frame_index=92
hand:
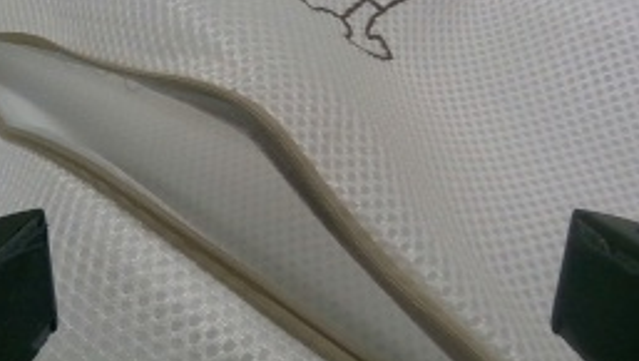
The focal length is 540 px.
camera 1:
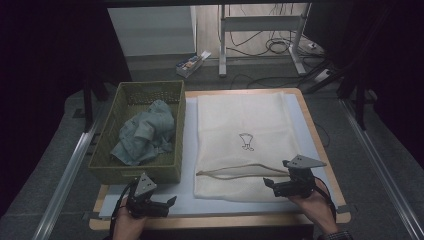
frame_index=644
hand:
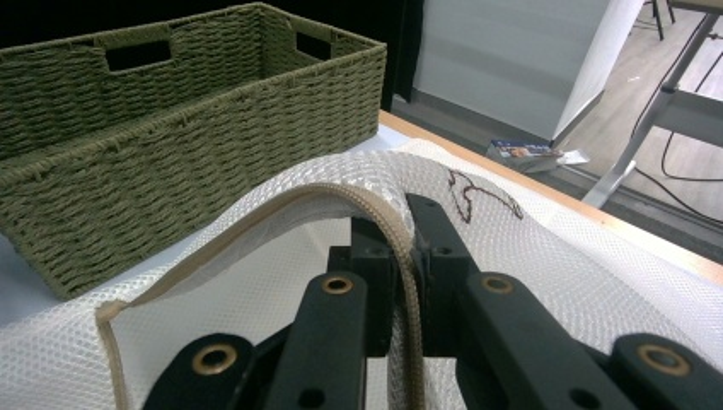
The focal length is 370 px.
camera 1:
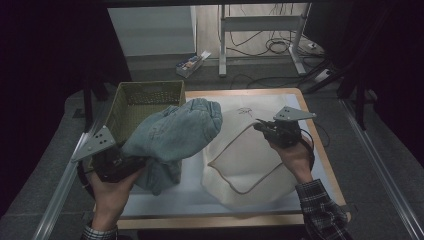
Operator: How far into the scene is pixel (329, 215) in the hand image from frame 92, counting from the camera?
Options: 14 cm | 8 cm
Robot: 14 cm
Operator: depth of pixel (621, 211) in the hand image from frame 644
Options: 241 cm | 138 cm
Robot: 138 cm
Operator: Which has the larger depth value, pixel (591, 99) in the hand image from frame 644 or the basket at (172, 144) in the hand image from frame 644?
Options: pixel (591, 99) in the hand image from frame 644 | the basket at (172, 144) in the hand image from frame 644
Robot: pixel (591, 99) in the hand image from frame 644
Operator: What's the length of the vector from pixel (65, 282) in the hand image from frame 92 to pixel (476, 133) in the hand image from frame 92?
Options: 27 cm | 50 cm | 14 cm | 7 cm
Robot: 14 cm
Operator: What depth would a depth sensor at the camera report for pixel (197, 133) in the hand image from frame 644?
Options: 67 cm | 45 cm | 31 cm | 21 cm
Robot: 31 cm
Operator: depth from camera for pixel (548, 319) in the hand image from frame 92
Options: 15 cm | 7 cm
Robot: 15 cm
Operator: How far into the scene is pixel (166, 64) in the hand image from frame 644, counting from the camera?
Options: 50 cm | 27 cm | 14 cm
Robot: 50 cm
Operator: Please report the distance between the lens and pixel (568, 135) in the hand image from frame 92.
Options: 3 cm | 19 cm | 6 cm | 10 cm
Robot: 19 cm
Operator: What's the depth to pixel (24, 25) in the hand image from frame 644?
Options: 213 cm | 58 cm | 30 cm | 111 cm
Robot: 58 cm
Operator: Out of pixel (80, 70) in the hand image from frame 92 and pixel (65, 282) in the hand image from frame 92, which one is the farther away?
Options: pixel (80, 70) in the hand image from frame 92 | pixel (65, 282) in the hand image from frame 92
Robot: pixel (80, 70) in the hand image from frame 92
